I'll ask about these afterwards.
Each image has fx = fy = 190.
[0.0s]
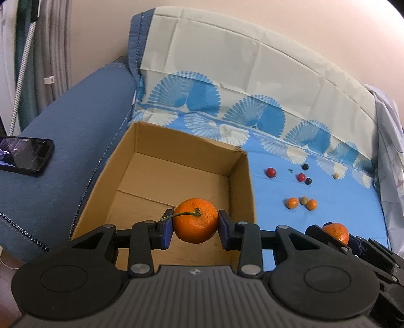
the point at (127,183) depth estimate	42cm
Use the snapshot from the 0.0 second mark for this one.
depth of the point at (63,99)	37cm
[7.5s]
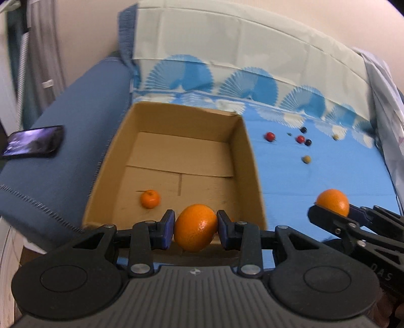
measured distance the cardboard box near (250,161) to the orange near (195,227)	28cm
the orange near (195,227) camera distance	13cm
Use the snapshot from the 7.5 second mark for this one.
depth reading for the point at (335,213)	13cm
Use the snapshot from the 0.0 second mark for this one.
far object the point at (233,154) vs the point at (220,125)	the point at (220,125)
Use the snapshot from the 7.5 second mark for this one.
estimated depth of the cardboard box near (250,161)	38cm
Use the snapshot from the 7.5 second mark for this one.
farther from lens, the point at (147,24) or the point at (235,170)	the point at (147,24)
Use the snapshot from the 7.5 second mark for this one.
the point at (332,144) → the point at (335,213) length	74cm
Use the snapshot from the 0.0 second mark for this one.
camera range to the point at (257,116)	71cm
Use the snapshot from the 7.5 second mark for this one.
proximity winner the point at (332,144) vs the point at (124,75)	the point at (124,75)
